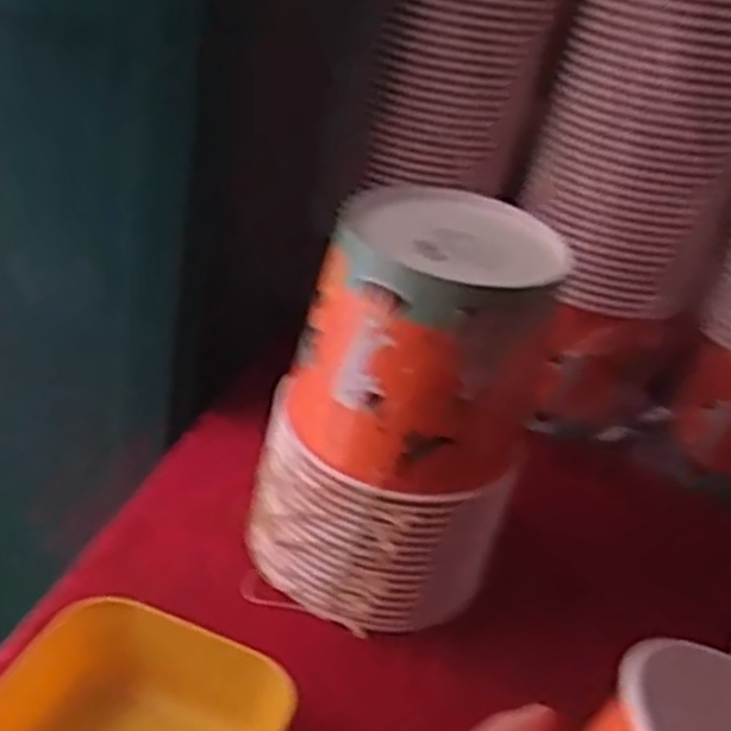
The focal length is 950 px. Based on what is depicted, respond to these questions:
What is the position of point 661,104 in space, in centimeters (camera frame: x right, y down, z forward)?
(20.8, -18.3, 78.6)

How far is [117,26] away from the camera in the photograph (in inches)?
26.30

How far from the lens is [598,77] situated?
0.81m

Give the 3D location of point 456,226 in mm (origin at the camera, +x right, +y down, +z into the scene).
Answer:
(49, -78, 603)

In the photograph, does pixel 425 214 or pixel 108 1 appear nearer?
pixel 425 214

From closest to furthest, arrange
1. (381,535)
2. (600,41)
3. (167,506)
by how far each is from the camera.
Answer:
(381,535)
(167,506)
(600,41)

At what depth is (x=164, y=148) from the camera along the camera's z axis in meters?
0.70

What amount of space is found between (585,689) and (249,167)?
1.810ft

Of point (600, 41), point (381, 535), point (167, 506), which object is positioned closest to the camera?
point (381, 535)

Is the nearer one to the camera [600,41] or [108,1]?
[108,1]

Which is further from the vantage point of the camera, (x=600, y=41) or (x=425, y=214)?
(x=600, y=41)

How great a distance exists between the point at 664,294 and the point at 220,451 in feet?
1.33

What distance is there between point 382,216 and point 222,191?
0.40 meters

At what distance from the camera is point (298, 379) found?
60.3 cm

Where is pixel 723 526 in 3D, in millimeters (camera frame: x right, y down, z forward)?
(264, 127, 763)

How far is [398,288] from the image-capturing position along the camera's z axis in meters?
0.54

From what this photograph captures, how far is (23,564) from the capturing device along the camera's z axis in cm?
89.2

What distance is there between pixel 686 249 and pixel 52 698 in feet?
2.00

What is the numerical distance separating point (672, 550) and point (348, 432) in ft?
0.99

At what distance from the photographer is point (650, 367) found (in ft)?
2.77

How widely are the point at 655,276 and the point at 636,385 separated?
0.09 metres

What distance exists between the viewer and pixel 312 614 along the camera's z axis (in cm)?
62.4

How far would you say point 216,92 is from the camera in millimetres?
904
